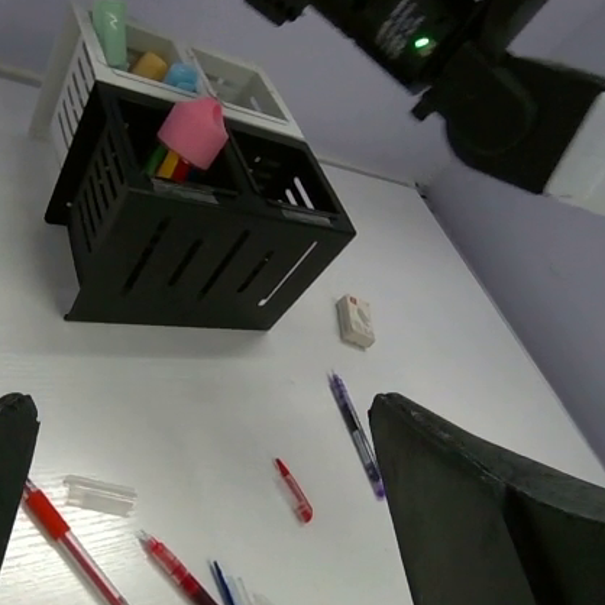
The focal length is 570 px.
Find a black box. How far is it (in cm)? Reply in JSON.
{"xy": [222, 248], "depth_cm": 39.1}
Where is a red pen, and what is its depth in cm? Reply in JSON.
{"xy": [301, 507], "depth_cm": 40.8}
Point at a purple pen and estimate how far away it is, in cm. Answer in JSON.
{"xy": [343, 400], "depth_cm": 50.2}
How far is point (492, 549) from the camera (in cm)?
8.5
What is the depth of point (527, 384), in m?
0.70
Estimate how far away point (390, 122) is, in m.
0.81
